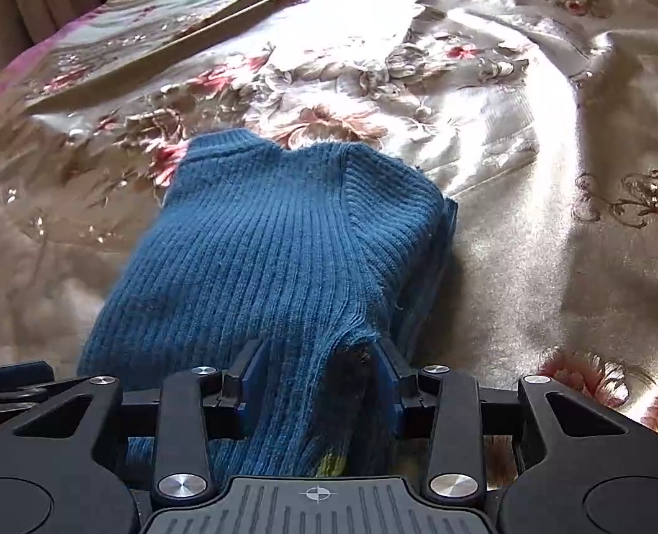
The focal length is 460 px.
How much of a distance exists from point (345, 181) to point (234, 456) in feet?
0.562

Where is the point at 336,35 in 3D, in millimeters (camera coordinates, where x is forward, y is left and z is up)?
(504, -10, 276)

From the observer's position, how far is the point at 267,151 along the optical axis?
31.5 cm

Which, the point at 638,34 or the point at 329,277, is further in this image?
the point at 638,34

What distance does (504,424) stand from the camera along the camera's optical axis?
0.276 ft

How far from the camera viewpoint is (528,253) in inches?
9.27

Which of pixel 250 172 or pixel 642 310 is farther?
pixel 250 172

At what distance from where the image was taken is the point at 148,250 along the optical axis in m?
0.249

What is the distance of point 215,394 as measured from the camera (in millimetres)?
92

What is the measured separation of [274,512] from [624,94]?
0.401 meters

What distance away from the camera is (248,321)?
0.200 meters

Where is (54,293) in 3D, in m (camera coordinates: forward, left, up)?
(0.319, 0.216, -0.023)

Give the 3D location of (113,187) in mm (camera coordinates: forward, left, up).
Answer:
(398, 202, 73)

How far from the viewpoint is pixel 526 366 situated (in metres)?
0.199

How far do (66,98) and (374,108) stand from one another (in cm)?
48.3

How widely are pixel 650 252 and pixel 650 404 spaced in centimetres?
8.6

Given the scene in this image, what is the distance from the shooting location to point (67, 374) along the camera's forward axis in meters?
0.262

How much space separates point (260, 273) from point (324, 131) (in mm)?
191

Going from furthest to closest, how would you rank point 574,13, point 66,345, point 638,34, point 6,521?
1. point 574,13
2. point 638,34
3. point 66,345
4. point 6,521

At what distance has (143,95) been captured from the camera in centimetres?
52.4

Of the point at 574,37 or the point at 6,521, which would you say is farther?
the point at 574,37

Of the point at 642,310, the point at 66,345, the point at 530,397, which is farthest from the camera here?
the point at 66,345

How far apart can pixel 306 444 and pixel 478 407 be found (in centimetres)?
9.0
